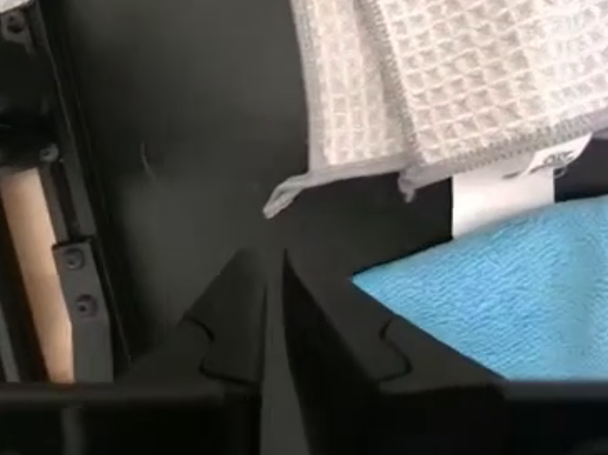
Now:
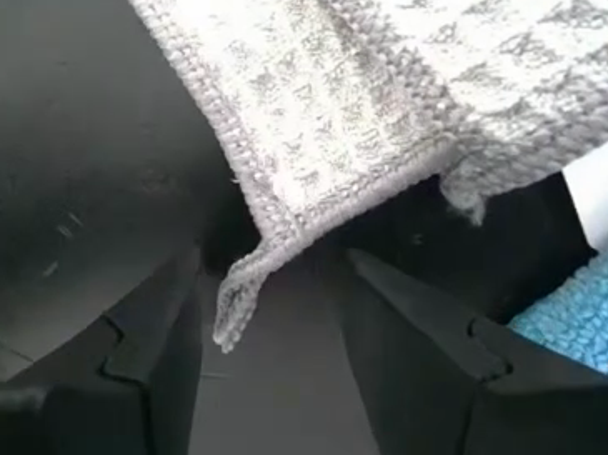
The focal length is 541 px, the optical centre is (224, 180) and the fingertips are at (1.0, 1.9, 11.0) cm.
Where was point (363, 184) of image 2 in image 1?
[365, 164]
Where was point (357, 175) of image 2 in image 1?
[364, 159]
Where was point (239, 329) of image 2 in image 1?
[282, 203]
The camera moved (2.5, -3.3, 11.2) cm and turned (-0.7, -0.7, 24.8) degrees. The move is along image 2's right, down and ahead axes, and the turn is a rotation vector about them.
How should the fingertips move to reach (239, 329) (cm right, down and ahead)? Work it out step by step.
Same point in image 1: (282, 203)
Lens distortion: small
Corrected for the turn = (282, 203) rotated by (0.7, 0.7, -24.8) degrees = (291, 169)
Parallax in y = 169 - 329 = -160 px
Pixels from centre = 169 - 180 = -11 px
Depth = (focal length · move down - pixels from centre · move ahead) / parallax = (541 · (-3.3) - (-11) · 11.2) / (-160) = (-1785.3 - (-123.2)) / (-160) = -1662.1 / (-160) = 10.4 cm
Right of the camera = (x - centre x) · depth / focal length = (239 - 224) · 10.4 / 541 = 0.3 cm
Down from the camera = (y - centre y) · depth / focal length = (329 - 180) · 10.4 / 541 = 2.9 cm
From the fingertips = (right, down, depth) - fingertips = (0.3, 2.9, 10.4) - (1.0, 1.9, 11.0) = (-0.7, 1.0, -0.6) cm
Between the fingers? yes
